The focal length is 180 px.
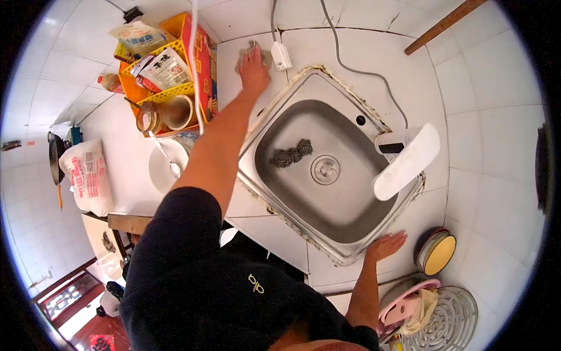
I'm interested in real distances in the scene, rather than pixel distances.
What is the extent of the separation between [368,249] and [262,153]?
0.511 m

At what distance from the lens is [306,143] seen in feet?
2.055

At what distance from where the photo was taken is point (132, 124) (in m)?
0.555

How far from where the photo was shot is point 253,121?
0.517 meters

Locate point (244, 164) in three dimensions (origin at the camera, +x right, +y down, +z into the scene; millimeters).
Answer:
(-92, -17, 544)

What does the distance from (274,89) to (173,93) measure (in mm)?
295

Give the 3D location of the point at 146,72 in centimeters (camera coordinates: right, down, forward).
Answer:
(-33.8, -25.5, 33.1)

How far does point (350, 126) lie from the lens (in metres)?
0.588

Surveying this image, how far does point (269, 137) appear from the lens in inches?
24.74

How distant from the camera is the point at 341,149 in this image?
648 mm

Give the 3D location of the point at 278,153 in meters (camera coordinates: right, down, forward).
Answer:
(0.014, -0.058, 0.660)

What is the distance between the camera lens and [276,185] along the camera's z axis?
2.133 ft

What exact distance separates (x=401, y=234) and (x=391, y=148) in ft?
1.035

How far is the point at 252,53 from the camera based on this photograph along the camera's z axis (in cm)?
46.0

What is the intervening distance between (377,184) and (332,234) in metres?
0.422

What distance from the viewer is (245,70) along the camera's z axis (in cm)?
46.7
